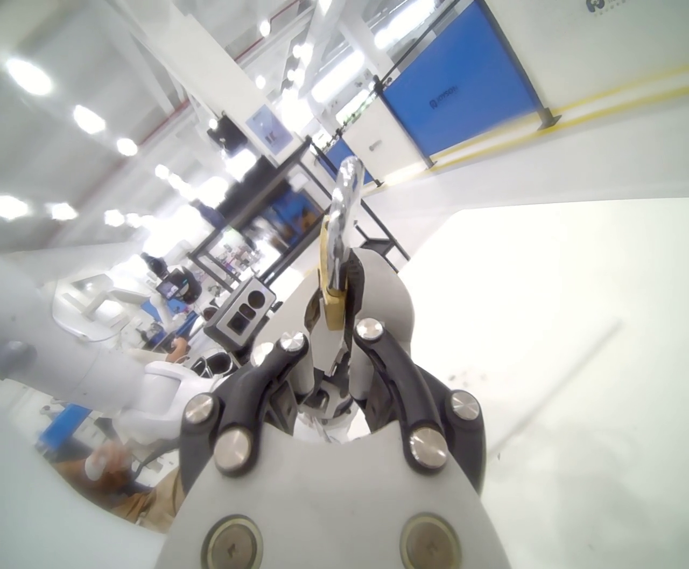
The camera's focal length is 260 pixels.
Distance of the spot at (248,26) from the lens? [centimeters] 334.8 centimeters
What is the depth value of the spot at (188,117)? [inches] 153.2 inches
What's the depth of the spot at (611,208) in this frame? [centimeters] 38.7 centimeters
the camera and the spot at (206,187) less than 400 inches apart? yes
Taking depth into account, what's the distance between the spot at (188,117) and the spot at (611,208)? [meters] 5.004 meters
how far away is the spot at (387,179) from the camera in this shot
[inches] 164.6 inches
